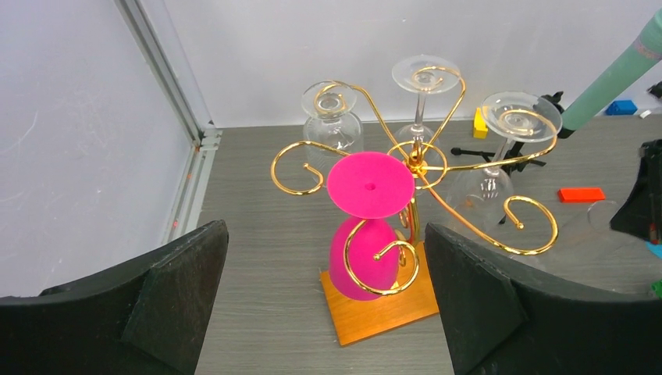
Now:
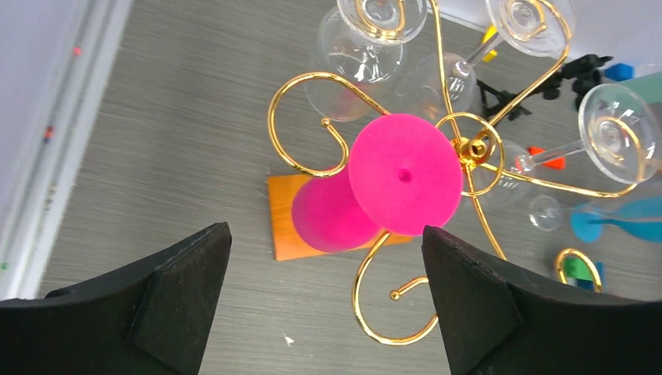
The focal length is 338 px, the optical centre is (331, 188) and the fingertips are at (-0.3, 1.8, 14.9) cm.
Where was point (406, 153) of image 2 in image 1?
[367, 173]
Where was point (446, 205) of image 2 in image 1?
[404, 195]
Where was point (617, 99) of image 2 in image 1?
[509, 100]
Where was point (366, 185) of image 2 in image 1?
[342, 197]
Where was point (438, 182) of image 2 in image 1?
[395, 184]
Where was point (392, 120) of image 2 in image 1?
[352, 158]
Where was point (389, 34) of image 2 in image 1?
[337, 112]
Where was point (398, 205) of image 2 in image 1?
[369, 203]
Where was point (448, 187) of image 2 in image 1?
[403, 185]
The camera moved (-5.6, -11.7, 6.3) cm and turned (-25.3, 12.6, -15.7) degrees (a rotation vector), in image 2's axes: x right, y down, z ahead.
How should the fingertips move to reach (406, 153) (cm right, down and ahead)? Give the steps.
Match in image 1: (367, 173)
Lens distortion: small
Corrected for the turn = (367, 173) rotated by (25.3, -12.6, 15.7) degrees = (317, 12)
Disparity in y = 12 - 153 = -141 px
Pixels from centre = 12 - 188 = -176 px
Depth = (focal length * move down - pixels from centre * move ahead) / disparity = (338 * (-11.7) - (-176) * 6.3) / (-141) = (-3954.6 - (-1108.8)) / (-141) = -2845.8 / (-141) = 20.2 cm
Right of the camera = (x - centre x) * depth / focal length = (406 - 331) * 20.2 / 338 = 4.5 cm
Down from the camera = (y - centre y) * depth / focal length = (153 - 188) * 20.2 / 338 = -2.1 cm
Offset = (right, down, depth) - fingertips = (4.5, -2.1, 20.2) - (-0.3, 1.8, 14.9) = (4.8, -3.9, 5.3) cm
Between the fingers? no
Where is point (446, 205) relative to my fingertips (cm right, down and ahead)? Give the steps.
Match in image 1: (404, 195)
Lens distortion: small
Corrected for the turn = (404, 195) rotated by (25.3, -12.6, 15.7) degrees = (348, 51)
Disparity in y = 51 - 205 = -154 px
Pixels from centre = 51 - 188 = -137 px
Depth = (focal length * move down - pixels from centre * move ahead) / disparity = (338 * (-11.7) - (-137) * 6.3) / (-154) = (-3954.6 - (-863.1)) / (-154) = -3091.5 / (-154) = 20.1 cm
Right of the camera = (x - centre x) * depth / focal length = (446 - 331) * 20.1 / 338 = 6.8 cm
Down from the camera = (y - centre y) * depth / focal length = (205 - 188) * 20.1 / 338 = 1.0 cm
Offset = (right, down, depth) - fingertips = (6.8, 1.0, 20.1) - (-0.3, 1.8, 14.9) = (7.1, -0.8, 5.2) cm
Between the fingers? no
